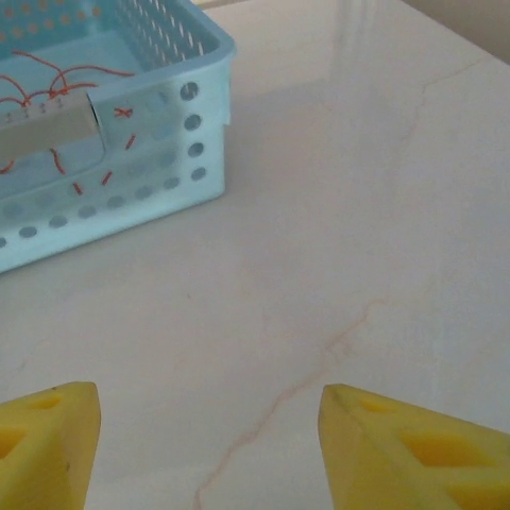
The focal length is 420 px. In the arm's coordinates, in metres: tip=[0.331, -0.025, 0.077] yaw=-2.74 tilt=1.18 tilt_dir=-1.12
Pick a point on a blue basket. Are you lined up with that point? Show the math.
Blue basket: pixel (78, 213)
Where the gripper would land, going straight down: (227, 474)
Gap right in the picture ~ -0.066 m
Gap up in the picture ~ 0.106 m
Picture right, in the arm's axes = (cos(yaw), sin(yaw)) = (cos(-2.74), sin(-2.74)) = (-0.920, -0.391)
Picture up, in the arm's axes = (-sin(yaw), cos(yaw)) = (0.391, -0.920)
Move = gap right * picture right + gap up * picture up = -0.066 * (-0.920, -0.391) + 0.106 * (0.391, -0.920) = (0.102, -0.072) m
New position = tip + move = (0.331, -0.025) + (0.102, -0.072) = (0.433, -0.097) m
Length of the move = sqrt(0.102**2 + (-0.072)**2) = 0.125 m
Lined up (within 0.02 m)? 0.125 >= 0.02, so no
